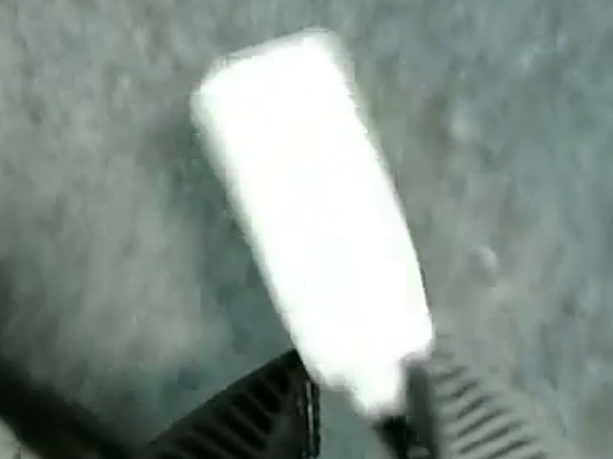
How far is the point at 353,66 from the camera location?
126mm

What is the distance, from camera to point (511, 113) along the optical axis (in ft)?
0.398

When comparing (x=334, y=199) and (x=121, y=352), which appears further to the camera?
(x=121, y=352)

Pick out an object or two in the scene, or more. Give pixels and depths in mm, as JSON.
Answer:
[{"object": "white two-prong plug", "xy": [316, 228], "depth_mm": 105}]

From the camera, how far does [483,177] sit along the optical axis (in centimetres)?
12.4

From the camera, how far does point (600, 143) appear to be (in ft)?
0.389

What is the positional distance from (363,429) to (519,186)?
0.178ft

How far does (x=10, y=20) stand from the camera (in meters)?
0.139

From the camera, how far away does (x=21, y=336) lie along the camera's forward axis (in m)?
0.151

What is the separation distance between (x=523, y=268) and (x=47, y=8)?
98 mm

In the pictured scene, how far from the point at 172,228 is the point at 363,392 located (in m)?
0.052

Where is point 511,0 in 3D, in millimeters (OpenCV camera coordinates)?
(33, -37, 118)

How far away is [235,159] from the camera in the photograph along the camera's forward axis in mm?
107

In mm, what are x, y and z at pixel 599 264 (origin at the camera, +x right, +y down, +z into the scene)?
(50, 6, 122)

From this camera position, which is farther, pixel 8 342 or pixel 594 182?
pixel 8 342

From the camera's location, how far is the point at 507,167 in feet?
0.403

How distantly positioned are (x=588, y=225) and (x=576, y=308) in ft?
0.049
